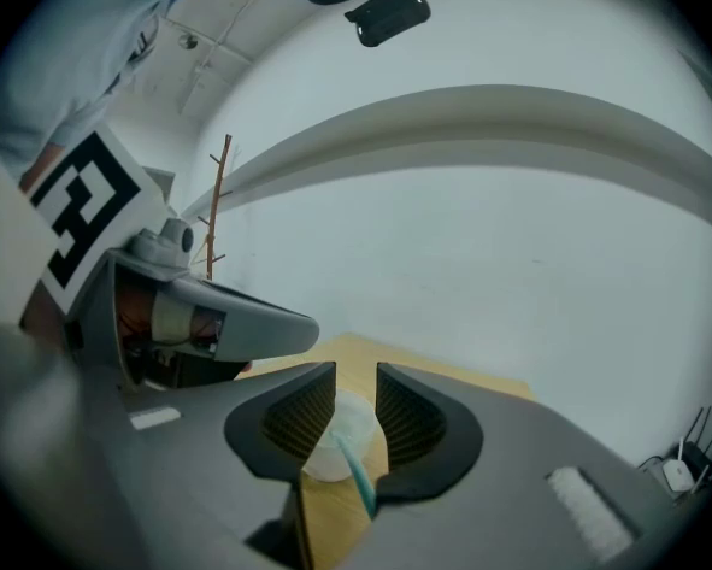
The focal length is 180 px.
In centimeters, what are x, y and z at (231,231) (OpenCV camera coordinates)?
(-95.2, -39.6, 120.2)

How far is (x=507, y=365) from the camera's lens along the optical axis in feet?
1.278

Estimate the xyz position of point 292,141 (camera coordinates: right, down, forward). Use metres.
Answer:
(-0.265, -0.587, 0.601)

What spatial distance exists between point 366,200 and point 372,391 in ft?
1.871

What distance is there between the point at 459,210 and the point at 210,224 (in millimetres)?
1232

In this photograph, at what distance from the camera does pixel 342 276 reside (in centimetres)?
66.3

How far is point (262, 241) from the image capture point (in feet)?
3.133

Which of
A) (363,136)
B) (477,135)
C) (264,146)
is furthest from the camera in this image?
(264,146)

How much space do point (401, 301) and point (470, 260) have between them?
23.0 cm

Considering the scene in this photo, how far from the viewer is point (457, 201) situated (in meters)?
0.443

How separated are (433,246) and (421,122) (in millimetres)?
409

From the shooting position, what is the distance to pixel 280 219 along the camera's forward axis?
0.857 metres

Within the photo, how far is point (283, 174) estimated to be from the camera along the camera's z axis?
0.836 m

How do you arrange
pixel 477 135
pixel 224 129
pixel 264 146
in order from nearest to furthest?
pixel 477 135 < pixel 264 146 < pixel 224 129

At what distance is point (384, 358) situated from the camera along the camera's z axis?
1.630 ft

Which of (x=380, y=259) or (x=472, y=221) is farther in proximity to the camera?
(x=380, y=259)

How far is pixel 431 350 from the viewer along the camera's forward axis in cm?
50.4

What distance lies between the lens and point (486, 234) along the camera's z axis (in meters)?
0.411

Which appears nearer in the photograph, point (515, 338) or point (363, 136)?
point (515, 338)

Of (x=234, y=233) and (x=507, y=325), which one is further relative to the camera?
(x=234, y=233)

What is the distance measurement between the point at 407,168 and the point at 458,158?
0.160m

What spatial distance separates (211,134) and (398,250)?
7.882ft

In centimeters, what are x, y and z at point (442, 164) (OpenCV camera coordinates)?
(26.1, -35.8, 45.0)
